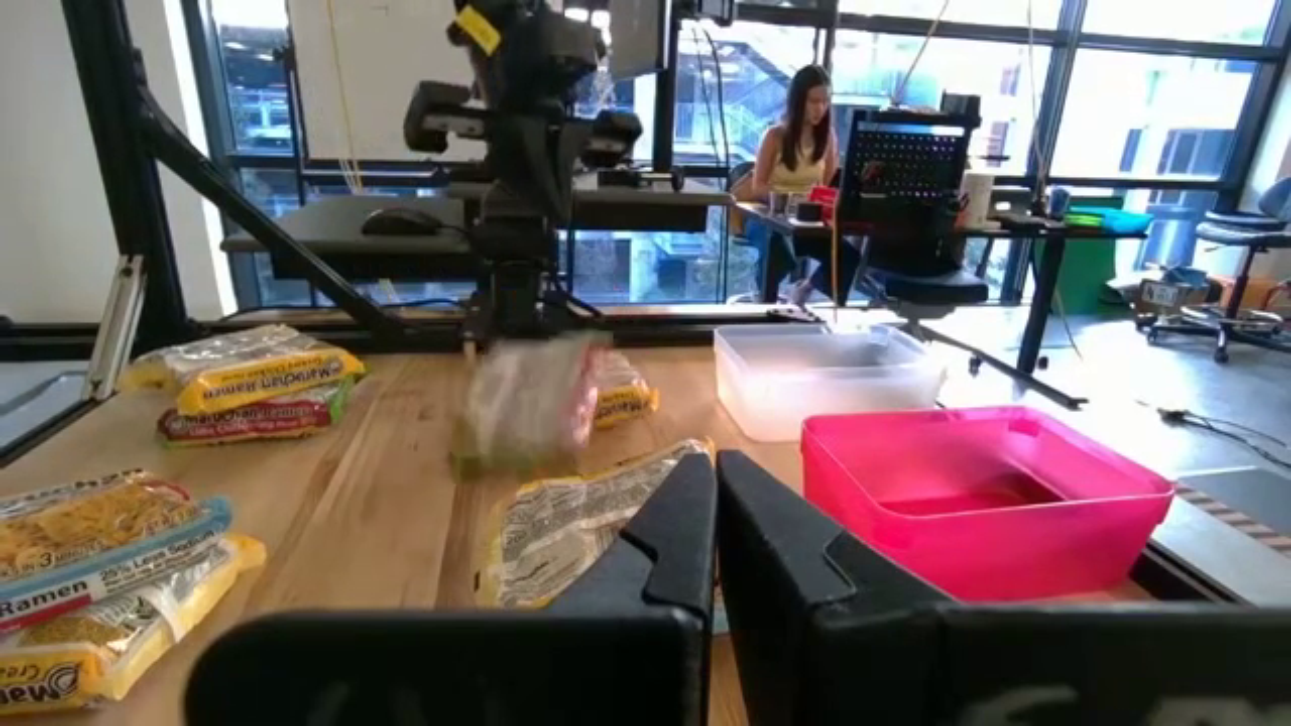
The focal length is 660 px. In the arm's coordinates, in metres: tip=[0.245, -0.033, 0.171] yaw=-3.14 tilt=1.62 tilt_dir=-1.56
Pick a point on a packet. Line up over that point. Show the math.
Packet: pixel (73, 662)
Where the gripper would land: below the picture
Gap right in the picture: about -0.241 m
Gap up in the picture: about 0.113 m
Picture right, in the arm's axes = (cos(yaw), sin(yaw)) = (cos(-3.14), sin(-3.14)) = (-1.000, -0.002)
Picture up, in the arm's axes = (-sin(yaw), cos(yaw)) = (0.002, -1.000)
Move = gap right * picture right + gap up * picture up = -0.241 * (-1.000, -0.002) + 0.113 * (0.002, -1.000) = (0.241, -0.113) m
New position = tip + move = (0.245, -0.033) + (0.241, -0.113) = (0.486, -0.146) m
Length of the move = sqrt(0.241^2 + (-0.113)^2) = 0.266 m
Lined up to begin with (within 0.02 m)? 0.266 >= 0.02, so no
